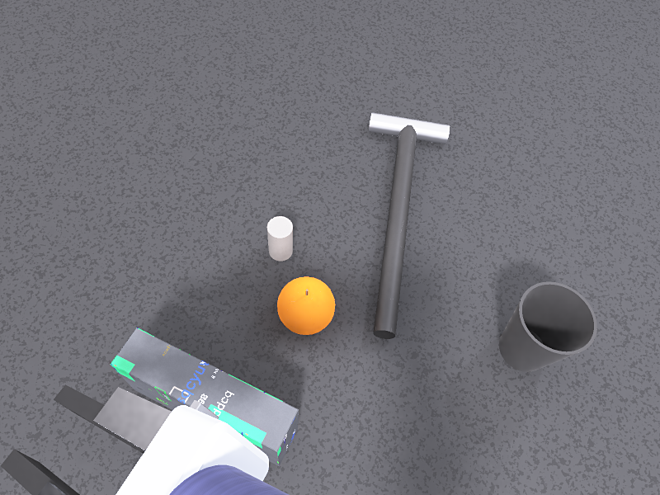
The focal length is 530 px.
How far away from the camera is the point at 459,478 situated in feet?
1.754

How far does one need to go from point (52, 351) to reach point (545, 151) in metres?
0.682

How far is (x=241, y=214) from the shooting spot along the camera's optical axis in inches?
26.59

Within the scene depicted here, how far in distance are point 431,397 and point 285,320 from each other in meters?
0.178

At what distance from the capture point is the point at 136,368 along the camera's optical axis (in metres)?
0.482

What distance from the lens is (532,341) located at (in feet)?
1.692

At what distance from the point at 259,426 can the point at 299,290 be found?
152mm

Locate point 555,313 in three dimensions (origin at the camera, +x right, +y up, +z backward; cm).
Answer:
(24.4, -7.2, -57.6)

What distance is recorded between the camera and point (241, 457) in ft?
0.781

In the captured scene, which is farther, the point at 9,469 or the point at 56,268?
the point at 56,268

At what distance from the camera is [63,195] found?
26.47 inches

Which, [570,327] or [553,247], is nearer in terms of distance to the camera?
[570,327]

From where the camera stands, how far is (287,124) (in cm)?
75.6

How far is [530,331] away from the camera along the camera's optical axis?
24.22 inches

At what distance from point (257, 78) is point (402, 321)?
1.407 ft

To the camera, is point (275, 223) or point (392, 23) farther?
point (392, 23)

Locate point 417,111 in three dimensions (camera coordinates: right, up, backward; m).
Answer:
(0.129, 0.200, -0.784)
